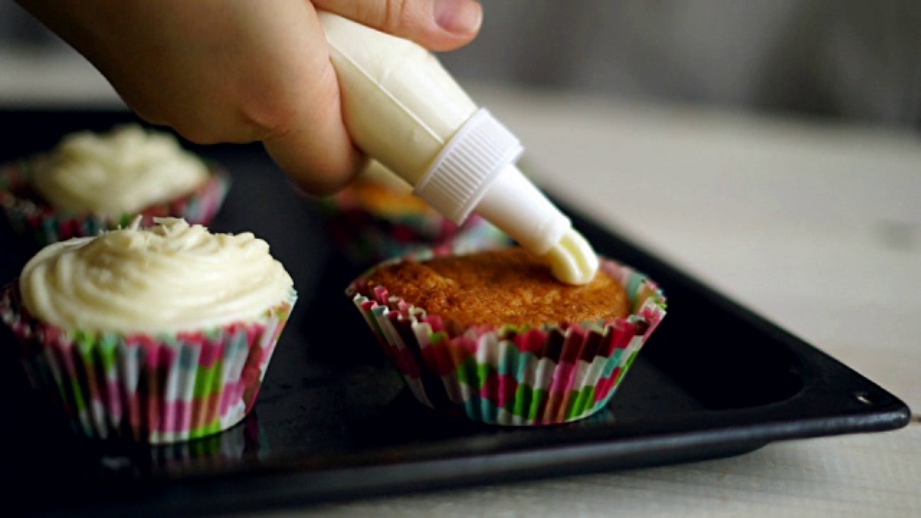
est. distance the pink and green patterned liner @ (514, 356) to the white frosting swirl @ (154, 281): 80 mm
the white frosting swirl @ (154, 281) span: 57 mm
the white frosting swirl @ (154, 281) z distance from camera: 339 mm
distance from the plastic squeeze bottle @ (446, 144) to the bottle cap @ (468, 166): 7 mm
